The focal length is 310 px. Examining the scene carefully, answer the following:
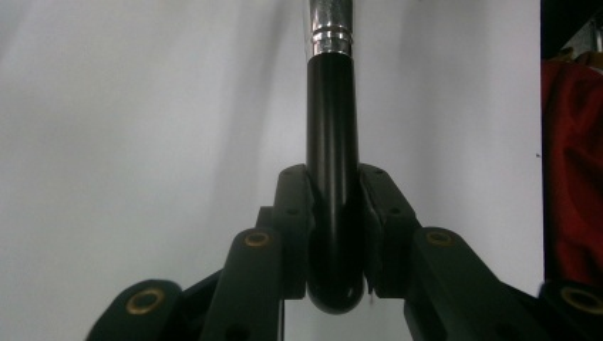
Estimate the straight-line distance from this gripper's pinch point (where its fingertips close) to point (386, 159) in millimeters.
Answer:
58

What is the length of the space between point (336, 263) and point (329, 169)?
0.087 ft

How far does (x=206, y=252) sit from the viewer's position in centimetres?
13.7

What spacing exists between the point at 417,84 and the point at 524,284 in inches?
4.54

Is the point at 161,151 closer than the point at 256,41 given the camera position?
Yes

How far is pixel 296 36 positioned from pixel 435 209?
0.121 metres

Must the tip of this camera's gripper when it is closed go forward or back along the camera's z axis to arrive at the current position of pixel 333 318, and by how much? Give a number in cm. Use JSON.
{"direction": "forward", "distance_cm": 2.1}

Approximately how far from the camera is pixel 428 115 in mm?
169

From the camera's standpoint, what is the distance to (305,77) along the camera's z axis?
0.169 m

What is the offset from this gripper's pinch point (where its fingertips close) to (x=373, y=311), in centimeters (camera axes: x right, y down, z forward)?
(2.2, 5.6, 2.4)

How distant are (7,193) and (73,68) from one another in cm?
6.7

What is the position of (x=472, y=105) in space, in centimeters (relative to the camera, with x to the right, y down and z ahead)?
(9.7, -3.7, 17.4)

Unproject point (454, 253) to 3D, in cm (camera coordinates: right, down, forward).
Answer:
(3.2, 1.7, 6.4)

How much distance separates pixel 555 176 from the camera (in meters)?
0.219

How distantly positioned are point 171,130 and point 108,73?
0.152 ft

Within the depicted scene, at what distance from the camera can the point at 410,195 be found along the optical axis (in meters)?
0.155

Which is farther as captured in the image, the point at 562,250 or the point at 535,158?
the point at 562,250

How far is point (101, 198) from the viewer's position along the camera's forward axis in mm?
139

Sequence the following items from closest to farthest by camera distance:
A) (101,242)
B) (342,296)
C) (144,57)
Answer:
(342,296) → (101,242) → (144,57)

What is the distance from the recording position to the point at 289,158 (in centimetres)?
15.4

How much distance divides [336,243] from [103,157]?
121 mm

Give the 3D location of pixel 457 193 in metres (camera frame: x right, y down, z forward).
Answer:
(0.079, 0.012, 0.158)

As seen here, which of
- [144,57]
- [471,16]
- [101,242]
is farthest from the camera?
[471,16]

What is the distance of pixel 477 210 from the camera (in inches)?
6.14

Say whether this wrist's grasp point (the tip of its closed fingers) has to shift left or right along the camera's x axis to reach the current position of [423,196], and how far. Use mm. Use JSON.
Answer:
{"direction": "right", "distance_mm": 51}

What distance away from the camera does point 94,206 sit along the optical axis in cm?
13.7

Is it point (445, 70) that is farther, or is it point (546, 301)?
point (445, 70)
